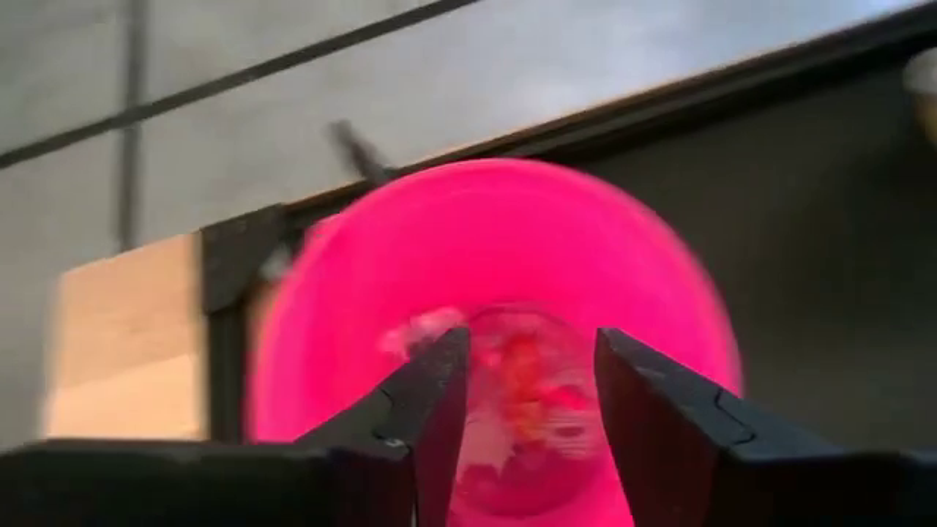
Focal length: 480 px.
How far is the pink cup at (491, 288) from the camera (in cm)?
16.2
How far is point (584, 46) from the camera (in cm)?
126.8
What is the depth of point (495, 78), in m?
1.279
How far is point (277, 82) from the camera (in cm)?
147.0
